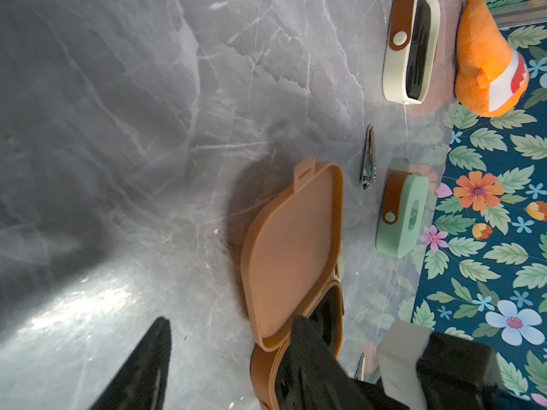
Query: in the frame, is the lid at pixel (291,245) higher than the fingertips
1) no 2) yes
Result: 2) yes
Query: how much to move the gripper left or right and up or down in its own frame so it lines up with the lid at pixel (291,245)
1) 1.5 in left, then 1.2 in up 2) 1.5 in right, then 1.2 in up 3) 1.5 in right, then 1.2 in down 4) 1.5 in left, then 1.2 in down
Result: 3) 1.5 in right, then 1.2 in down
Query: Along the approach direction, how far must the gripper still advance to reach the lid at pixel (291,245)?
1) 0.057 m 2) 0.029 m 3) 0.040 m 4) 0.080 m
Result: 4) 0.080 m
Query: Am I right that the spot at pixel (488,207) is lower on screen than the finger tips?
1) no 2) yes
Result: 1) no
